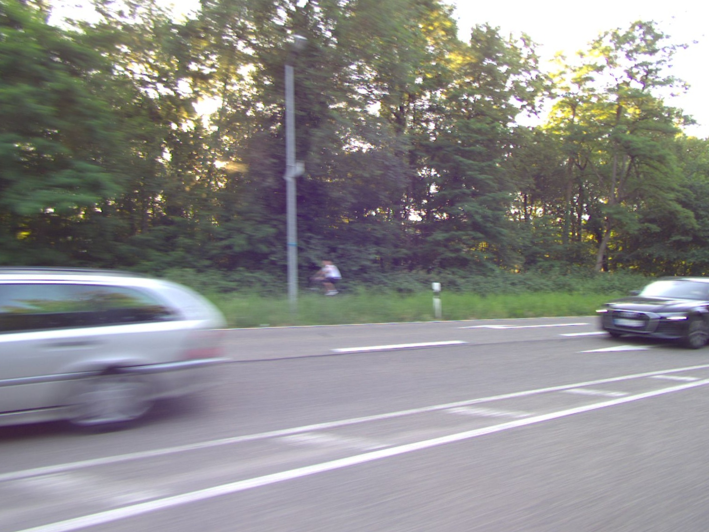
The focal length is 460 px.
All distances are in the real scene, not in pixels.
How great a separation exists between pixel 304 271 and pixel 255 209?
317 cm

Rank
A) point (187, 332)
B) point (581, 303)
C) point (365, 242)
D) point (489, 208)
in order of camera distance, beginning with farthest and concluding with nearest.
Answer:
point (489, 208) → point (365, 242) → point (581, 303) → point (187, 332)

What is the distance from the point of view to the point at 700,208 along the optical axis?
3161cm

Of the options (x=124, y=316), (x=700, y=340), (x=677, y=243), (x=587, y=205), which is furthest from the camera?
(x=587, y=205)

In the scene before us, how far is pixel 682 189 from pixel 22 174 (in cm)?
3733

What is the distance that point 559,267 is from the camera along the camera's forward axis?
101ft

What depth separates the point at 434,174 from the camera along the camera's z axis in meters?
25.4

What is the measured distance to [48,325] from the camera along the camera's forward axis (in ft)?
12.4

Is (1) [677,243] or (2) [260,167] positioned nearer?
(2) [260,167]

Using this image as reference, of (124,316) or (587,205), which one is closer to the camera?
(124,316)

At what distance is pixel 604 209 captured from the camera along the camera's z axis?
32.6 meters

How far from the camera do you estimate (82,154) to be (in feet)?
50.3

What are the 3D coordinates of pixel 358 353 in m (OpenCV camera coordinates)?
(0.07, 1.41, 7.72)

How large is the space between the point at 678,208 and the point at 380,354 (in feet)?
96.1

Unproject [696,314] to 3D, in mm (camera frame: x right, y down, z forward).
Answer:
(7204, 988, 9886)

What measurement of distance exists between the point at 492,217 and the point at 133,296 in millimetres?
24584

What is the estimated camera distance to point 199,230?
1852 centimetres

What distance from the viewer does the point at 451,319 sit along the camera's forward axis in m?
13.0

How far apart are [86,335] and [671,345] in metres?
10.3

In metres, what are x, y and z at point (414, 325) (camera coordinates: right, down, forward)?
(1.49, 1.43, 11.48)

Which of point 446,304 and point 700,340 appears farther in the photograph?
point 446,304

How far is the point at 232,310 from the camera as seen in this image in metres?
4.83

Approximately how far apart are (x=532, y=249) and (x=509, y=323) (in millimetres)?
26215
